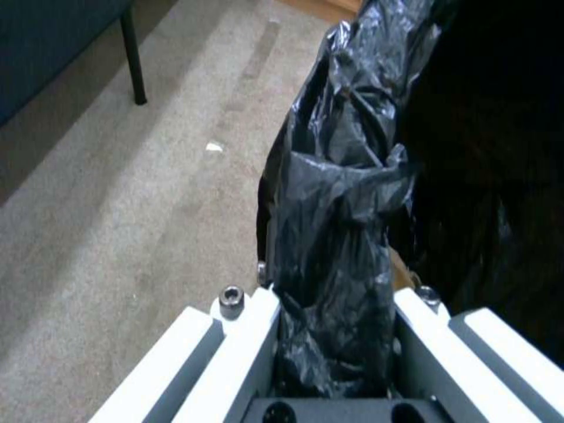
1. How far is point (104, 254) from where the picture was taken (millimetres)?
502
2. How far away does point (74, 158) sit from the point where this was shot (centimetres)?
58.6
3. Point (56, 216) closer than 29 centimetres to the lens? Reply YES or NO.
NO
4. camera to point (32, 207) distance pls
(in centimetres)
51.9
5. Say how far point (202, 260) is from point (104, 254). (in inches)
6.6
